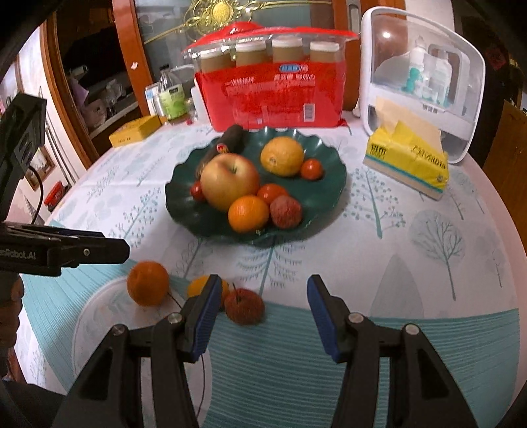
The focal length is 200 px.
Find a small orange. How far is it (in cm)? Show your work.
Pixel: (247, 214)
Edges: (228, 217), (269, 210)
Size in pixels = sqrt((269 - 228)**2 + (217 - 210)**2) = 42 px
True size ~ 3.9 cm
Distance = focal length * true size / size in pixels = 200 * 3.9 / 42 = 18.6 cm
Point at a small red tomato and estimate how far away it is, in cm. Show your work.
Pixel: (312, 170)
Edges: (300, 169), (323, 169)
Size in pixels = 323 - 300 = 23 px
True size ~ 2.9 cm
Distance = focal length * true size / size in pixels = 200 * 2.9 / 23 = 25.2 cm
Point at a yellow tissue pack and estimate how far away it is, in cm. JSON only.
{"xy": [401, 155], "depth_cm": 22.0}
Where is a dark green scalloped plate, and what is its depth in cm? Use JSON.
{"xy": [319, 197], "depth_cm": 22.6}
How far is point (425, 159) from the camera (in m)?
0.199
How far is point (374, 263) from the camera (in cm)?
17.6
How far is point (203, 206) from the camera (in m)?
0.243
